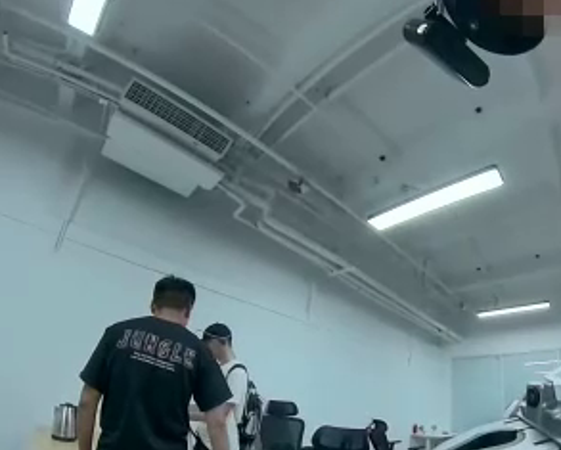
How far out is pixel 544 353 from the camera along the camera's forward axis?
362.6 centimetres

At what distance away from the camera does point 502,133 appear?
99.11 inches

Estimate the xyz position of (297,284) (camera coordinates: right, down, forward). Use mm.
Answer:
(209, 761, 3774)

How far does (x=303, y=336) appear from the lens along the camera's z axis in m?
3.50

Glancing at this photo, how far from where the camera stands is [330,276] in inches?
164.53

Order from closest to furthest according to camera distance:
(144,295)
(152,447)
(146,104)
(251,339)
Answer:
(152,447), (146,104), (144,295), (251,339)

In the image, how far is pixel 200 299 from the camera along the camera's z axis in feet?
9.83

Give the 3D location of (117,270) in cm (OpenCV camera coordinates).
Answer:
(-150.9, 33.8, 266.4)

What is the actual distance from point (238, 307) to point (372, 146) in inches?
89.51

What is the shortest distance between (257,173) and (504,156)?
2704 mm

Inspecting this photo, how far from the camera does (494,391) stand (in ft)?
12.84

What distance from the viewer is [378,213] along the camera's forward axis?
2.75 m

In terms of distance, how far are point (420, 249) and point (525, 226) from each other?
68.61 inches

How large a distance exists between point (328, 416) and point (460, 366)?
3687mm

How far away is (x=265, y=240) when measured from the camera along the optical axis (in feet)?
12.33

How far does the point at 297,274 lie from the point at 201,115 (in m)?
2.18

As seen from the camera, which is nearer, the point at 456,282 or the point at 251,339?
the point at 251,339

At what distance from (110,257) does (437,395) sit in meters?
6.09

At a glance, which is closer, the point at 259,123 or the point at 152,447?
the point at 152,447

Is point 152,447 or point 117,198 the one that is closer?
point 152,447

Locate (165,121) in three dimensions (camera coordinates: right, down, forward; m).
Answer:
(-0.903, -0.828, 2.409)

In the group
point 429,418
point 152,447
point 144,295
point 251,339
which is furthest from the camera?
point 429,418

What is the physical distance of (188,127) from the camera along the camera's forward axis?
2.48 metres
